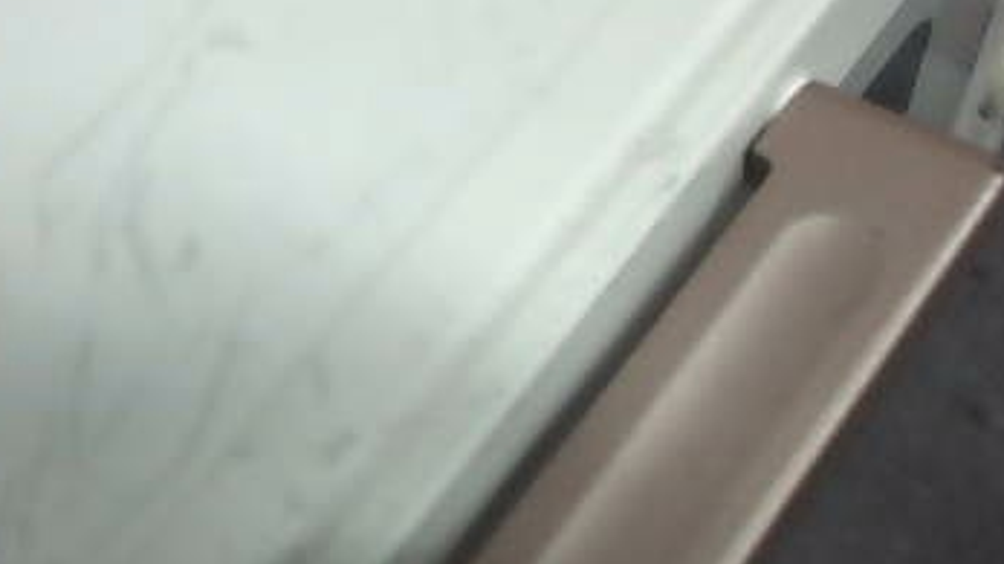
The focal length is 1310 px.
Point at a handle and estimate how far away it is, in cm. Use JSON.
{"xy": [759, 371], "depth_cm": 13.2}
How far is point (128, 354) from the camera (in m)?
0.136
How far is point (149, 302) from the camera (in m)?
0.138
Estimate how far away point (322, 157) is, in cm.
14.4
